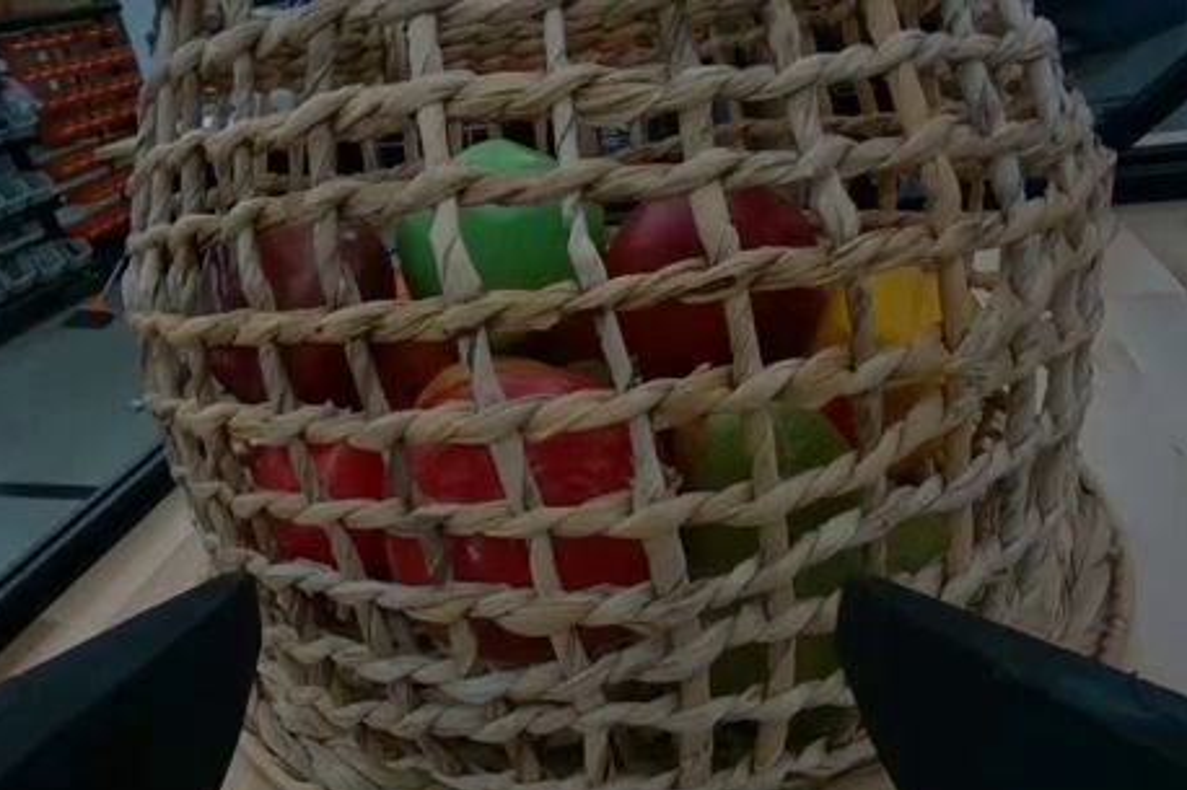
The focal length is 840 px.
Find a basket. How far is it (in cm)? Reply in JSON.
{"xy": [550, 711], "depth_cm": 20.5}
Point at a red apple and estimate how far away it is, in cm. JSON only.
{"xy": [672, 332], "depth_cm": 17.8}
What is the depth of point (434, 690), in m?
0.215
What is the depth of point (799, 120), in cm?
17.2
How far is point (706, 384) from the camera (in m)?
0.172
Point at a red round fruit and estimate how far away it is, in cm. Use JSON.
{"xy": [348, 467], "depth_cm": 20.5}
